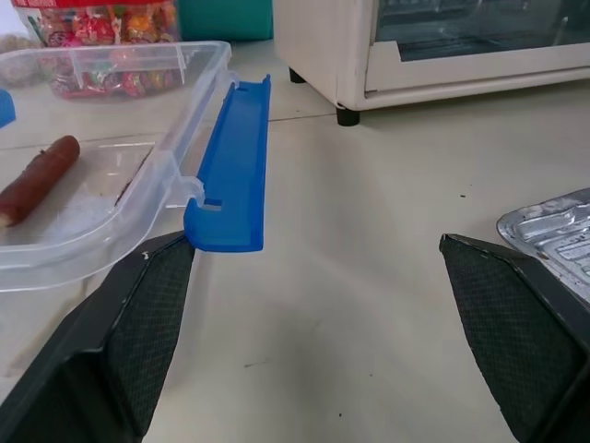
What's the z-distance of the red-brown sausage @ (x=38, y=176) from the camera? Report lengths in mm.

Around 205 mm

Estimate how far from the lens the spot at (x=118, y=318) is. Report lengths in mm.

Around 61 mm

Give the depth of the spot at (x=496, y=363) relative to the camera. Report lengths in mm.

Around 75 mm

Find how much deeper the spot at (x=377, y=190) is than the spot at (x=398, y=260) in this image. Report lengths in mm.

Around 48 mm

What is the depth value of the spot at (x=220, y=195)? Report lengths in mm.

Around 115 mm

